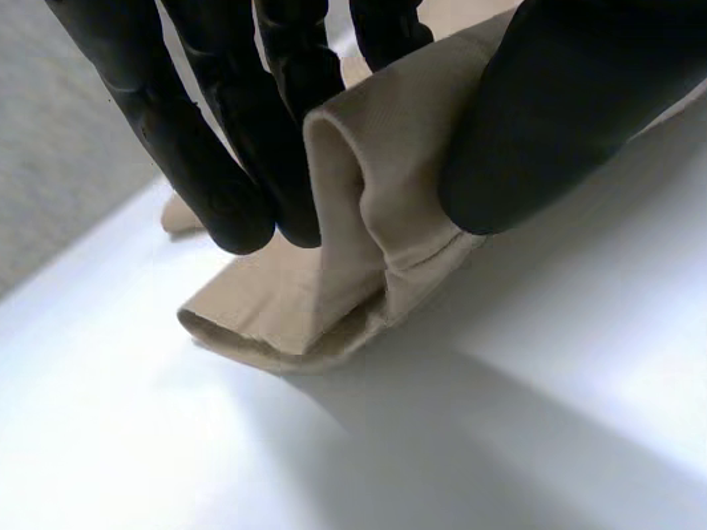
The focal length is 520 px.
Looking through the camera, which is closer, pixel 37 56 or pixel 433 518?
pixel 433 518

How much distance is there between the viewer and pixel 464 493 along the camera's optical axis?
0.673 ft

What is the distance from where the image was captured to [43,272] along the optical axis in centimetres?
63.3

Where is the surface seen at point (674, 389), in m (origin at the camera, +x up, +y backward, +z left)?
(-0.048, -0.198, -0.124)

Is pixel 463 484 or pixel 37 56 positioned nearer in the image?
pixel 463 484

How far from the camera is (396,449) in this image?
0.230 m

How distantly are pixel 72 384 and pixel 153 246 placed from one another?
159 mm

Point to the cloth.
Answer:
(379, 195)

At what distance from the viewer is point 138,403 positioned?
13.50 inches

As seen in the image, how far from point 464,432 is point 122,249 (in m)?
0.449

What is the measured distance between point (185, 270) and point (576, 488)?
0.346 m

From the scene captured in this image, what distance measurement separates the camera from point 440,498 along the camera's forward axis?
207mm

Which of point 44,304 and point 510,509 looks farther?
point 44,304

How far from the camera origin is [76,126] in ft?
2.052

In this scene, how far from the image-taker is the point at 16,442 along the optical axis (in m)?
0.384

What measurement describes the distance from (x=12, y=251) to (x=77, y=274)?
0.415 feet

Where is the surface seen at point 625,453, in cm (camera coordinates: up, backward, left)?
(-7.0, -19.1, -10.1)

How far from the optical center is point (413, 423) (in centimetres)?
23.5
